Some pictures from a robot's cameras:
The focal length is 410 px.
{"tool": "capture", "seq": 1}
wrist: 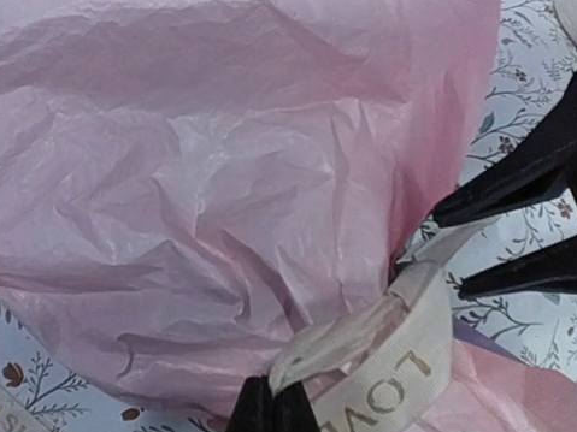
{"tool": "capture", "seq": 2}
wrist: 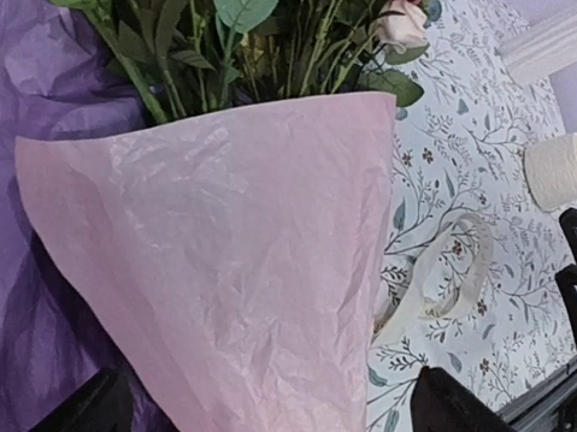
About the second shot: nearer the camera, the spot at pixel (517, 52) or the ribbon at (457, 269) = the ribbon at (457, 269)
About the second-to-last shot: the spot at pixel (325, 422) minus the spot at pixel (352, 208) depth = -1.6 in
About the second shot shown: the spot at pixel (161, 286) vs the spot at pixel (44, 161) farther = the spot at pixel (161, 286)
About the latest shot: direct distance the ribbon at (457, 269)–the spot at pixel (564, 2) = 29.9 in
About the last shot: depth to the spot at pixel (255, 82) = 10.0 in
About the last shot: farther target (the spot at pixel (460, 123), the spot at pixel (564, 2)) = the spot at pixel (564, 2)
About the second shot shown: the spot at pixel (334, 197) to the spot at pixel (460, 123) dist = 11.2 in
